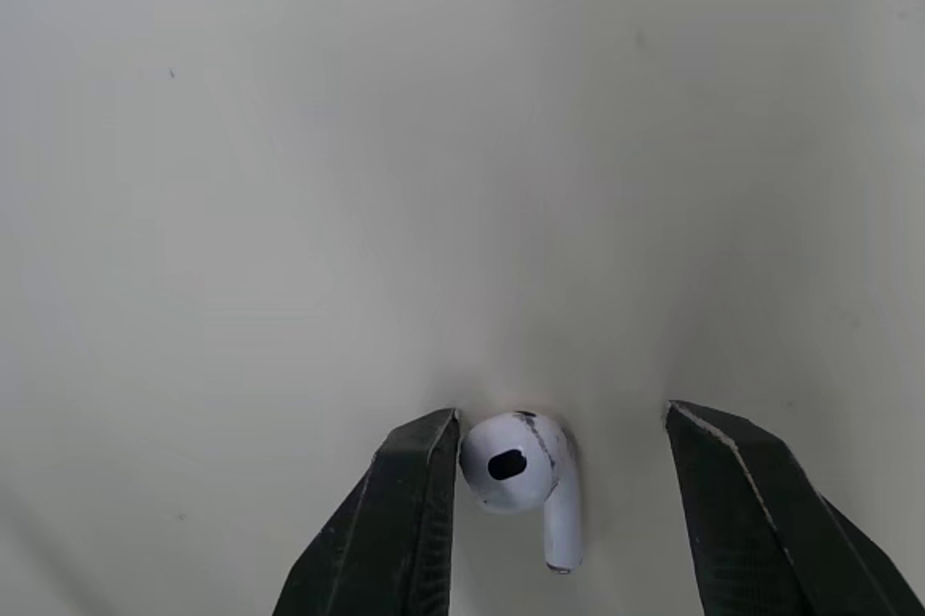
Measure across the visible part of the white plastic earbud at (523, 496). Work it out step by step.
Actual span ≈ 1.7 cm
Edge pixels: (483, 508), (578, 480)
Apparent span = √((578 − 483)² + (508 − 480)²) = 99 px
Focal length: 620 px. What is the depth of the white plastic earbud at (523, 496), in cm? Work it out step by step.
Distance = focal length × actual span ÷ apparent span = 620 × 1.7 ÷ 99 = 10.6 cm
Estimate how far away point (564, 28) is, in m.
0.084
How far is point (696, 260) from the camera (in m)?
0.094
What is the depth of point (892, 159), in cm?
9.0
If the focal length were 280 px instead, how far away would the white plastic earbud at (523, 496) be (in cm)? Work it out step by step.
Distance = focal length × actual span ÷ apparent span = 280 × 1.7 ÷ 99 = 4.8 cm
